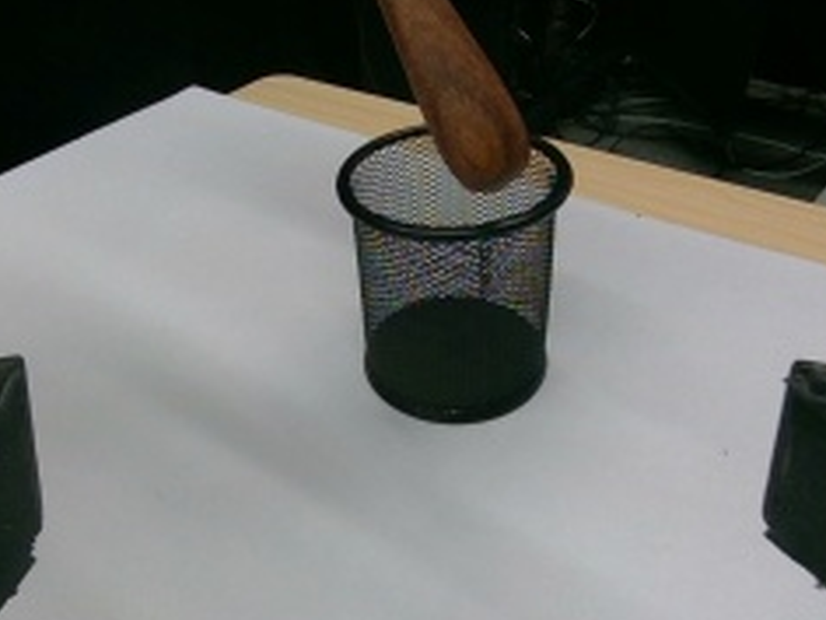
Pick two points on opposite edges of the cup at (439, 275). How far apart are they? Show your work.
True span ~ 7.4 cm
Edges: (358, 266), (546, 288)
Apparent span = sqrt((546 - 358)**2 + (288 - 266)**2) = 189 px
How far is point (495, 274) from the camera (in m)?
0.278
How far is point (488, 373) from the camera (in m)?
0.312
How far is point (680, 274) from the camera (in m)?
0.387
